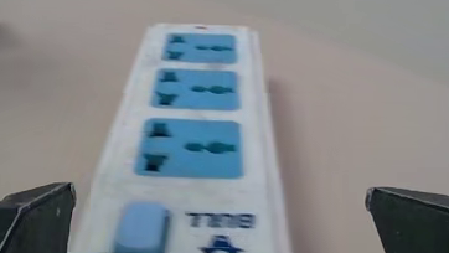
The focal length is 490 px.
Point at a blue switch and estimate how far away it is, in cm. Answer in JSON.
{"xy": [142, 233], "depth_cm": 12.5}
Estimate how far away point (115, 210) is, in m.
0.129
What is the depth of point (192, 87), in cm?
20.5
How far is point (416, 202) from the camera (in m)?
0.085
